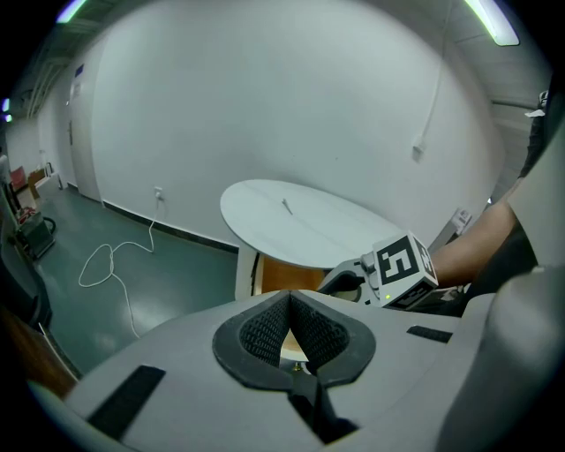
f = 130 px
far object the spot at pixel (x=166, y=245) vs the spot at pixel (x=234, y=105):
The spot at pixel (x=166, y=245).
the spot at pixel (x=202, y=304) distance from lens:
0.756 m.
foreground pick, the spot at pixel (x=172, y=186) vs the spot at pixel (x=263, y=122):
The spot at pixel (x=263, y=122).
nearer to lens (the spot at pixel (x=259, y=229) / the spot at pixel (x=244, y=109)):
The spot at pixel (x=259, y=229).
